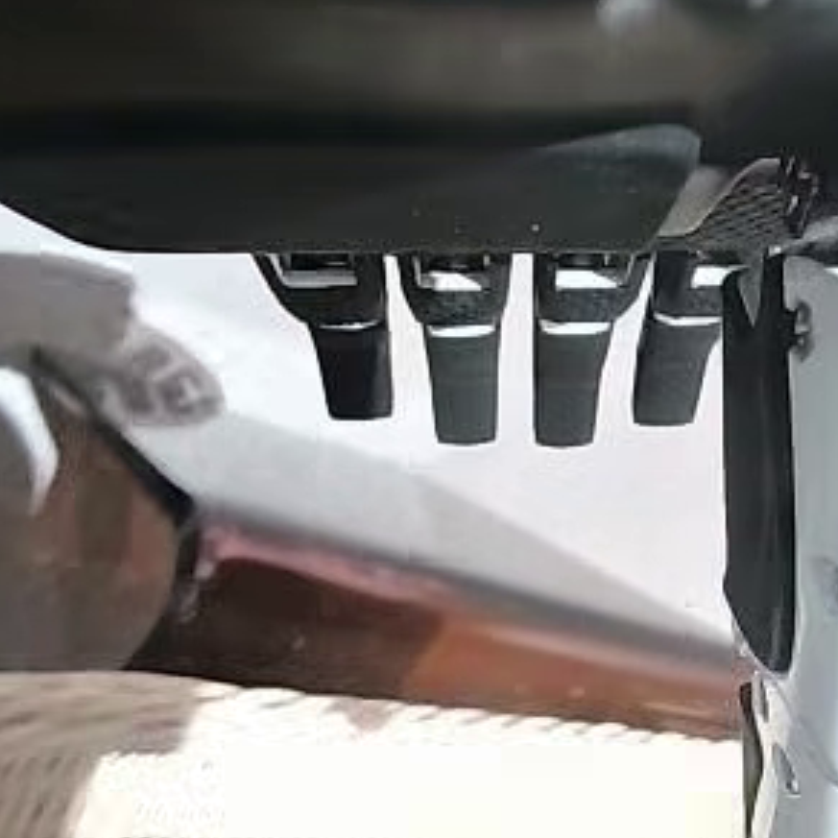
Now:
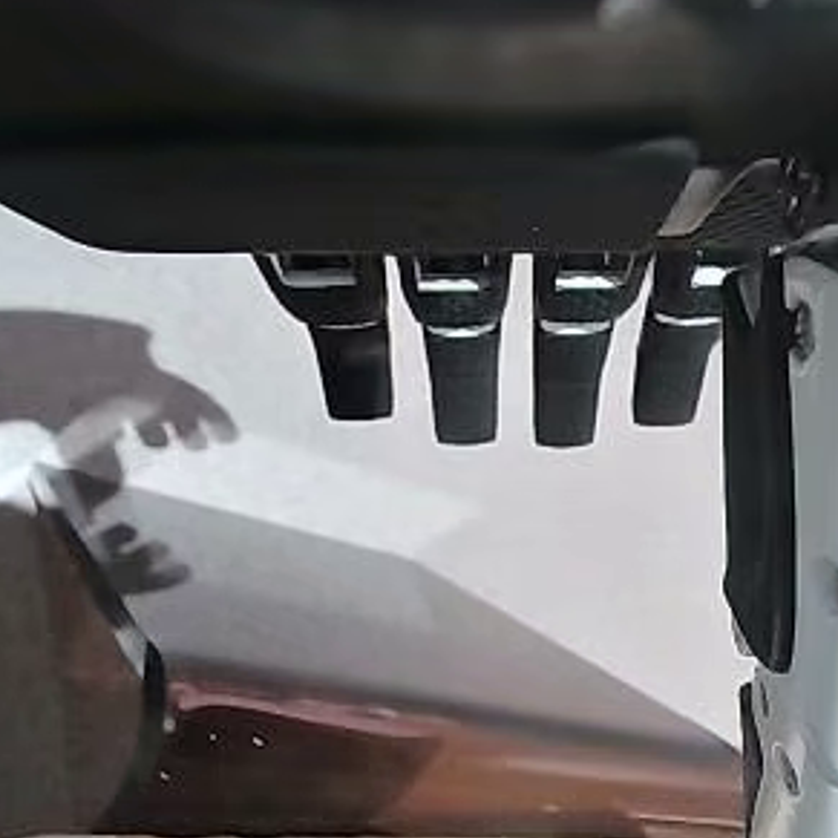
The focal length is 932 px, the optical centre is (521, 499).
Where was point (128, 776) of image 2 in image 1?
[160, 616]
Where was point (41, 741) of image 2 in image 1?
[37, 631]
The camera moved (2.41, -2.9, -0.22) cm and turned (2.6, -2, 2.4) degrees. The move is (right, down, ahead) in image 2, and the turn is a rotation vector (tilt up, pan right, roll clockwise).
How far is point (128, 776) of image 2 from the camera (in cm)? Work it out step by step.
Match in image 1: (160, 616)
Lens distortion: small
With the camera's turn undone = (160, 616) rotated by (-2.6, 2, -2.4) degrees = (201, 672)
Shift in y = 672 - 776 = -104 px
Pixels from centre = 672 - 499 = 173 px
Depth = (focal length * move down - pixels from centre * move ahead) / shift = (932 * (-2.9) - 173 * (-0.22)) / (-104) = (-2702.8 - (-38.06)) / (-104) = -2664.74 / (-104) = 25.6 cm
